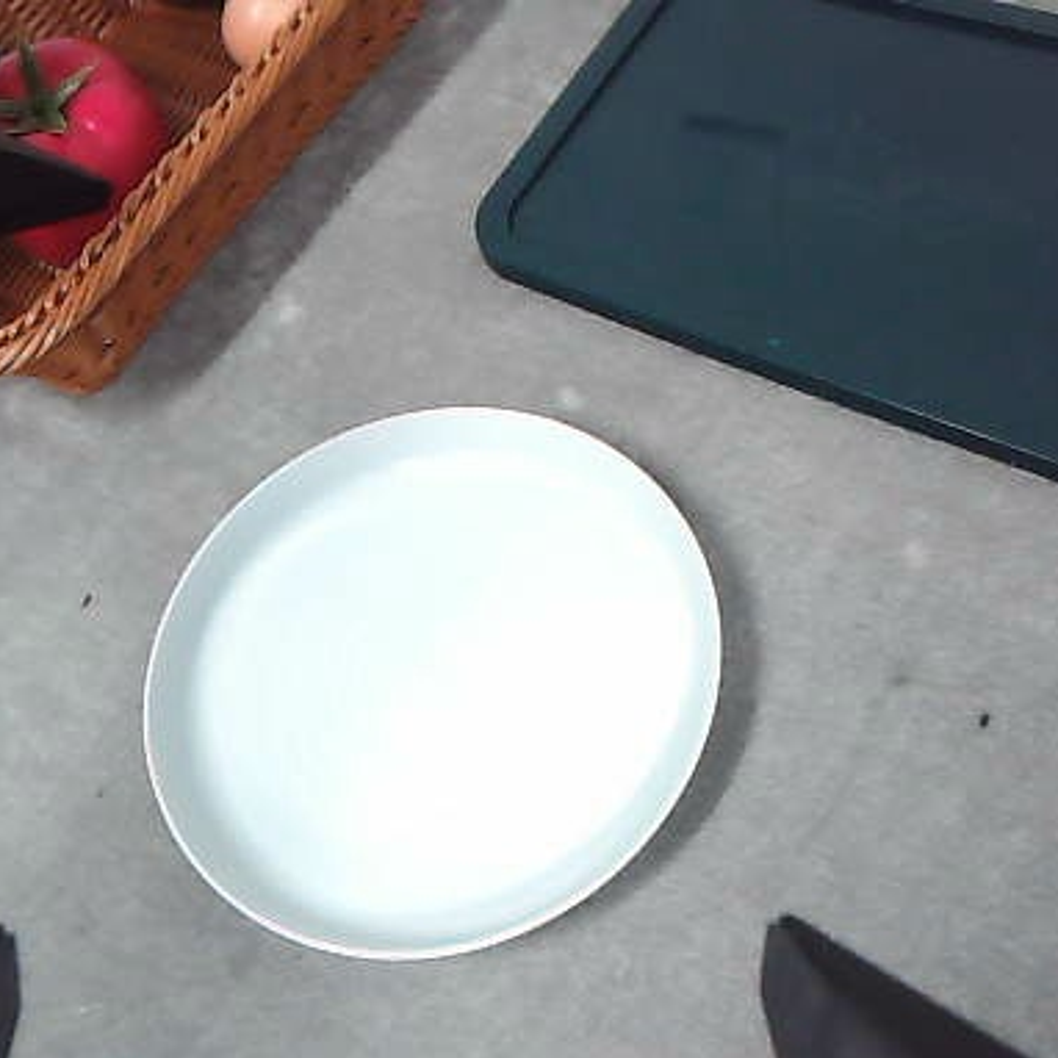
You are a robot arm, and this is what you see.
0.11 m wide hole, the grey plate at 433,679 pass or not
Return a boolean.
false
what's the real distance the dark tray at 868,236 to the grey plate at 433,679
The vector from the dark tray at 868,236 to the grey plate at 433,679 has a length of 0.207 m.
